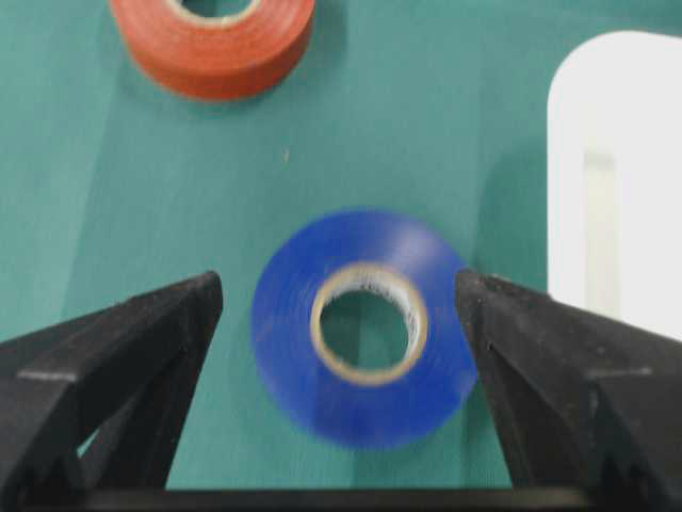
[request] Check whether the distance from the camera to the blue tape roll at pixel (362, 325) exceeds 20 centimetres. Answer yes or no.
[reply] Yes
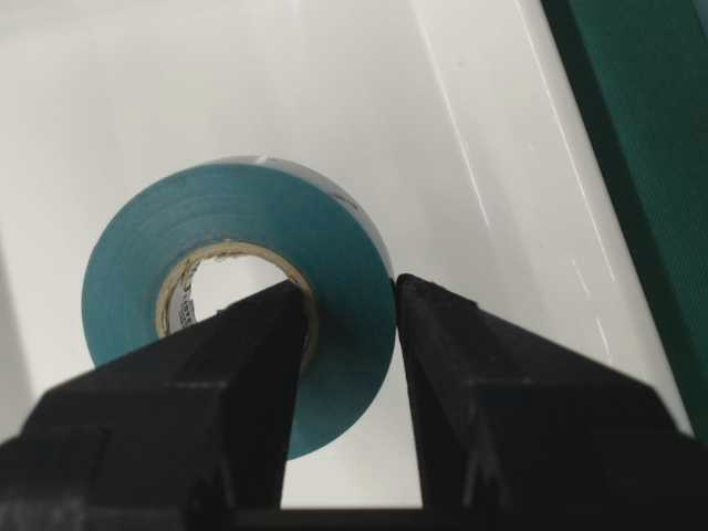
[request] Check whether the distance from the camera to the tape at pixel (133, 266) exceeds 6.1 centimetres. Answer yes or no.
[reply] Yes
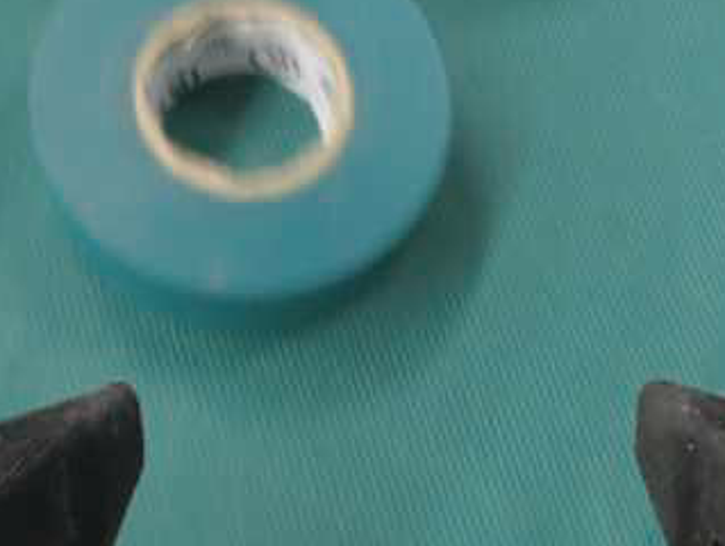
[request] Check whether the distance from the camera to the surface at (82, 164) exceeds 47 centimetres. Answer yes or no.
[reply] No
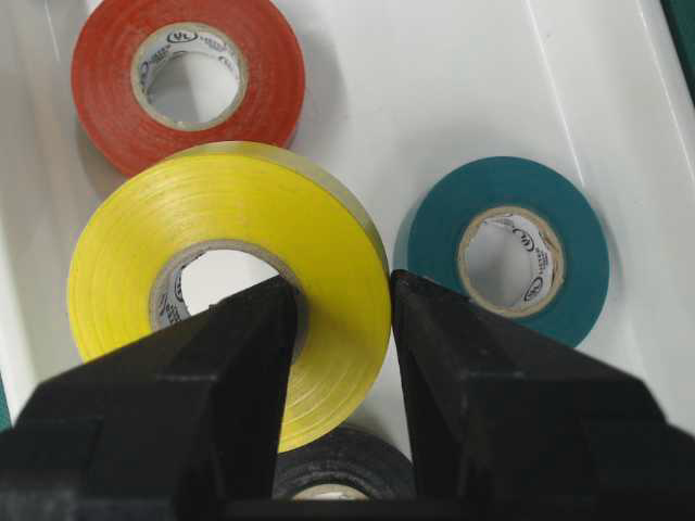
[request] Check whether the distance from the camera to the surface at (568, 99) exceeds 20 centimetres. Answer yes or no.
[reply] Yes
